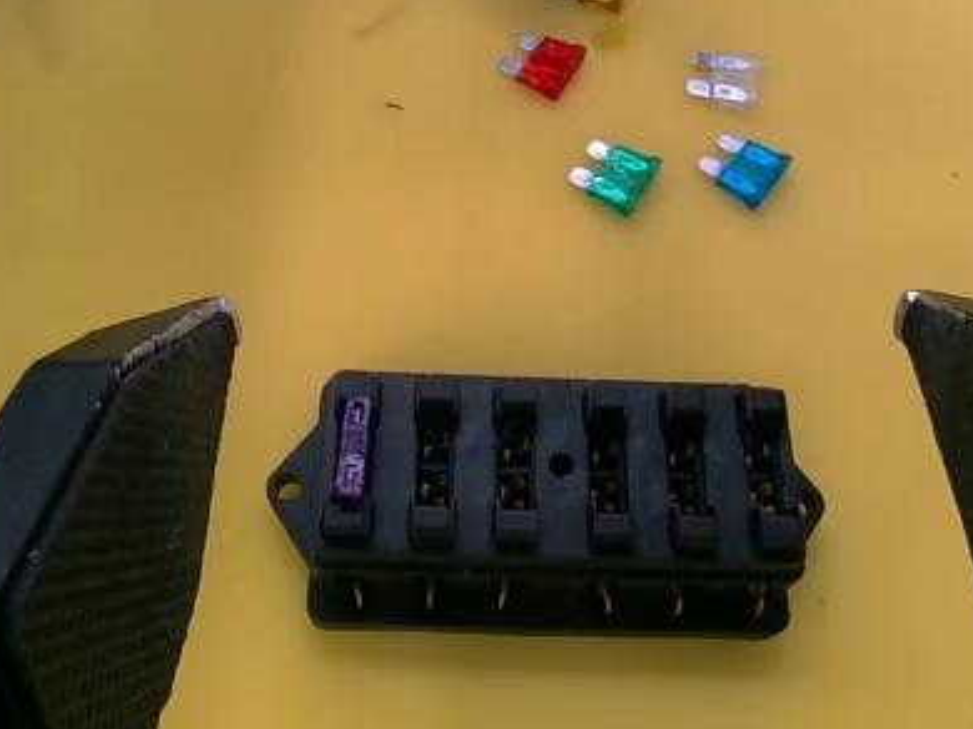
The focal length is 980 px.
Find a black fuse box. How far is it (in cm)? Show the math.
Pixel: (447, 500)
Opposite edges: (270, 496), (821, 513)
Size in pixels = sqrt((821 - 270)^2 + (513 - 496)^2) = 551 px
Real size: about 11.0 cm
Depth = focal length * real size / size in pixels = 980 * 11.0 / 551 = 19.6 cm
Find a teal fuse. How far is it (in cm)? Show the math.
Pixel: (752, 173)
Opposite edges: (719, 146), (774, 185)
Size in pixels = sqrt((774 - 719)^2 + (185 - 146)^2) = 67 px
Real size: about 1.8 cm
Depth = focal length * real size / size in pixels = 980 * 1.8 / 67 = 26.3 cm
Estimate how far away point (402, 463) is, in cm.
18.2
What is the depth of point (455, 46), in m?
0.266
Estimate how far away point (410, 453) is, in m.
0.183
